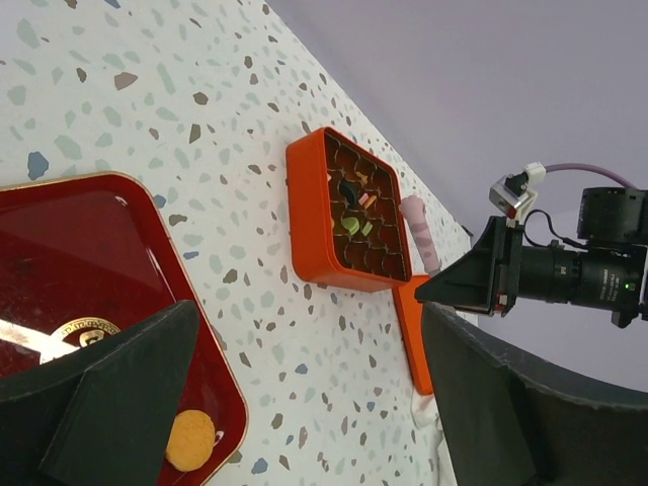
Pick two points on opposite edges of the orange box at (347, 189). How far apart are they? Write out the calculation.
Actual size ≈ 19.6 cm
Edge pixels: (344, 136), (353, 289)
Apparent size = √((353 - 344)² + (289 - 136)²) = 153 px
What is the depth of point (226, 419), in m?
0.328
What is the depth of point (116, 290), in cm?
29.2
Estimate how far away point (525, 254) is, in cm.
40.1
